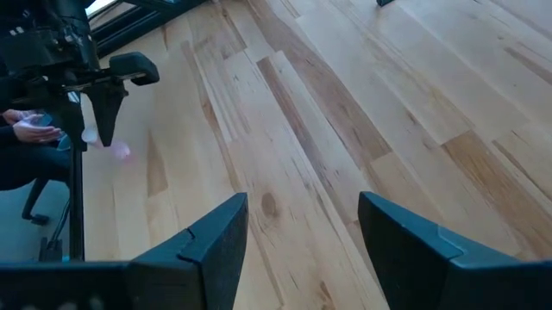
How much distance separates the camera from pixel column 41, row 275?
3.4 centimetres.
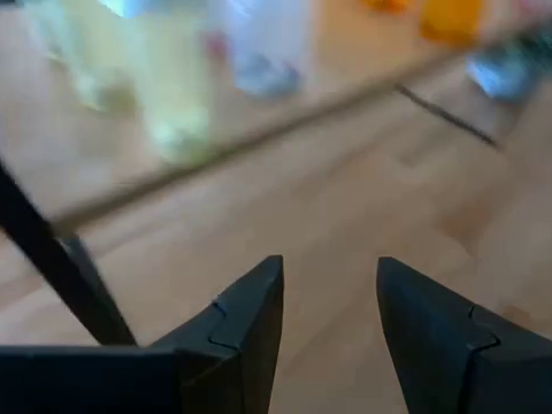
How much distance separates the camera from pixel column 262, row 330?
7.2 centimetres.
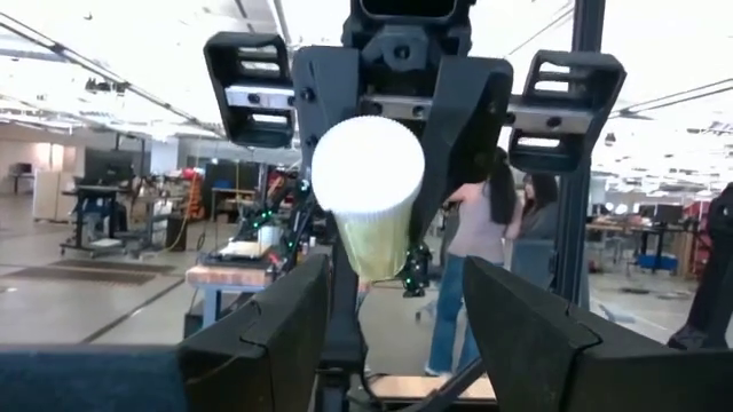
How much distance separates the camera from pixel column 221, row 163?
534.8 centimetres.
